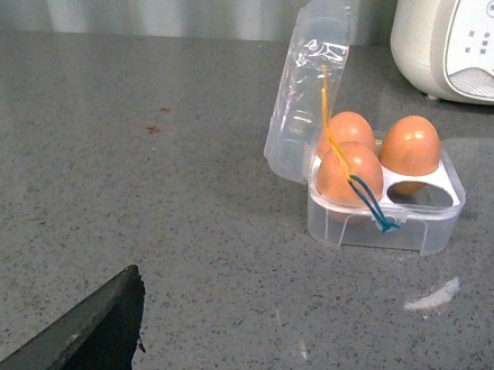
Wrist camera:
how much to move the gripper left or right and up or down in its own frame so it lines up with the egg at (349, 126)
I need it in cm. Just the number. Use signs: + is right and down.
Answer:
[3.5, 4.6]
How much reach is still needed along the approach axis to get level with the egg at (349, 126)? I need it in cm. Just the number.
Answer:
20.6
